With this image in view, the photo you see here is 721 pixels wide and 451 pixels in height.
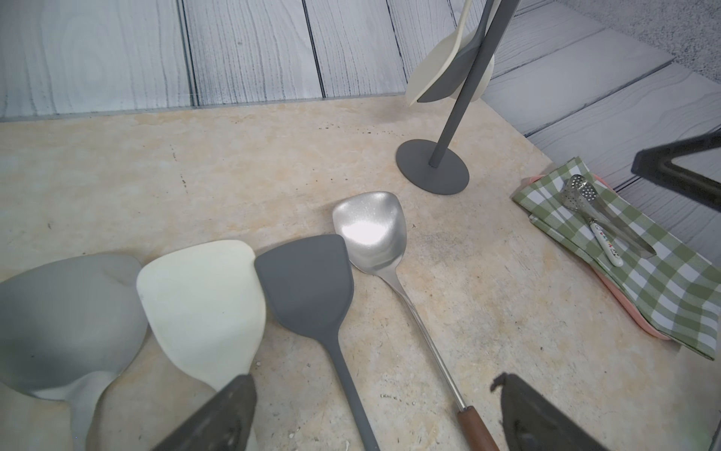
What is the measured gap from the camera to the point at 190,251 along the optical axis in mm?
217

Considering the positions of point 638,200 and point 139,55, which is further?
point 638,200

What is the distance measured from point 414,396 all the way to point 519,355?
5.49 inches

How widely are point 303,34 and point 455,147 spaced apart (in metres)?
0.337

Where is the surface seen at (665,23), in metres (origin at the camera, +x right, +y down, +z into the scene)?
(0.495, -0.341, 0.423)

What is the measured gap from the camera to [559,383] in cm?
28.5

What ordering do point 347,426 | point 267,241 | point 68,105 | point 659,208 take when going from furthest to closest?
point 659,208
point 68,105
point 267,241
point 347,426

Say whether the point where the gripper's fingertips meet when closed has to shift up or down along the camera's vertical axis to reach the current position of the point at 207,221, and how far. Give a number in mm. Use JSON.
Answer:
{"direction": "up", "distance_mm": 69}

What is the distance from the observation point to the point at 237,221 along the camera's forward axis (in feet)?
0.993

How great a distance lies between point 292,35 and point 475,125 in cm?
41.5

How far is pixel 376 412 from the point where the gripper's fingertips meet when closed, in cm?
16.5

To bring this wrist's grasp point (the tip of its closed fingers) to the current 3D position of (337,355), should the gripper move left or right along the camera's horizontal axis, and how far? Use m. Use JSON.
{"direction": "left", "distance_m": 0.030}

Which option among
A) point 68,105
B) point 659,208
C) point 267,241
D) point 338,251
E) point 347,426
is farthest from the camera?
point 659,208

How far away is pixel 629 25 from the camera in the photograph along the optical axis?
0.455 metres

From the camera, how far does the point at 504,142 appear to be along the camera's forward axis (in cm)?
56.9

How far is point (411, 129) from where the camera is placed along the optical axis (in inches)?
20.01

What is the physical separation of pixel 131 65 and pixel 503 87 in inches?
29.40

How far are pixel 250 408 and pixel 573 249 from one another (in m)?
0.476

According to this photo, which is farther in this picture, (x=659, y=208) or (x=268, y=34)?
(x=659, y=208)

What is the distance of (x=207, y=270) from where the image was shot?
21.7 cm

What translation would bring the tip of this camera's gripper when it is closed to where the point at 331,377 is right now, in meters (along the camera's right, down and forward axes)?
(-0.036, 0.070, 0.140)

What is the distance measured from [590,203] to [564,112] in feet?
0.751

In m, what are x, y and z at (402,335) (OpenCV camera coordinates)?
(0.036, 0.097, 0.273)

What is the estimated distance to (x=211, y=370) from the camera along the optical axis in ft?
0.674

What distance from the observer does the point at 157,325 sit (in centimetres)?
19.9

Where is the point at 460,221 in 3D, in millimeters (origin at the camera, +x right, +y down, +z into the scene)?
(141, -25, 391)

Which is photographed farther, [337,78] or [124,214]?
[337,78]
